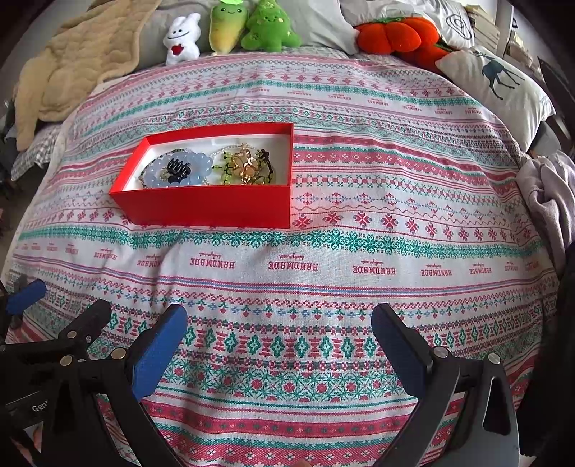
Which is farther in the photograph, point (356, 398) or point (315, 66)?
point (315, 66)

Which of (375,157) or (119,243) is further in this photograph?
(375,157)

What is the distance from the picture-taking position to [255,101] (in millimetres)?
303

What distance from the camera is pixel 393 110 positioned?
305 mm

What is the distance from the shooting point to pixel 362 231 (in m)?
0.195

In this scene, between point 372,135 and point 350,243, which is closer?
point 350,243

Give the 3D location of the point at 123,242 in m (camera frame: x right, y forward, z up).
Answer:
(-0.174, 0.198, 0.000)

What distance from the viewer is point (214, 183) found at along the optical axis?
0.623 feet

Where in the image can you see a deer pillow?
(495, 83)

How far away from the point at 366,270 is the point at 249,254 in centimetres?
10.3

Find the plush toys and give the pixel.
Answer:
[234,28]

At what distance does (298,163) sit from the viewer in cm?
25.1

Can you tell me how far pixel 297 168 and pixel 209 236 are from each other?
0.419ft

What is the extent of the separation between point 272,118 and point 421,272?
0.263 metres

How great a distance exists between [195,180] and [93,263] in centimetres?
16.0

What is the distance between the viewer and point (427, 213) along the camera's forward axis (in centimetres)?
20.7

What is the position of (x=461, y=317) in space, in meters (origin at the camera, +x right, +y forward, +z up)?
(0.177, 0.154, -0.073)

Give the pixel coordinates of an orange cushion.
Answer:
[391,34]

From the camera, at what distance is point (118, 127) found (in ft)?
0.935

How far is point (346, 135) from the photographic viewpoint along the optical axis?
0.261 metres
